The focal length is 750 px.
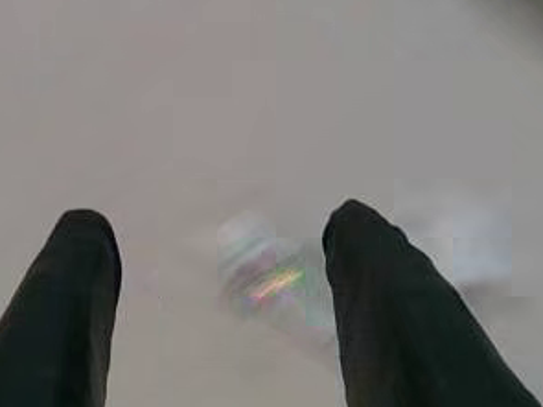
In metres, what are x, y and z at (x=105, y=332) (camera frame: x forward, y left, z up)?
(0.087, 0.019, -0.015)

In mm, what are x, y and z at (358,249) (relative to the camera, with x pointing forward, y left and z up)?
(93, -10, -5)

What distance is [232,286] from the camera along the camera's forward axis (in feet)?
1.421

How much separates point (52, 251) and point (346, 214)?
0.128ft

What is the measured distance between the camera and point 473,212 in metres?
0.455

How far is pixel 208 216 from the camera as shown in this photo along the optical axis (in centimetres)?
46.7

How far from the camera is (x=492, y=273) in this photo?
1.411ft

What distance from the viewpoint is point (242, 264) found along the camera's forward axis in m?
0.443

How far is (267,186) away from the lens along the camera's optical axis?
18.84 inches

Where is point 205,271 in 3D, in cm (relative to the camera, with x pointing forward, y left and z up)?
(44.1, 3.9, -3.9)

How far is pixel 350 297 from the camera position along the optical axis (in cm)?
9.3

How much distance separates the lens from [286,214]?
46.3 centimetres

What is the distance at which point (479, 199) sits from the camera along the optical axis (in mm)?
461

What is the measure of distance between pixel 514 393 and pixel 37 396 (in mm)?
42
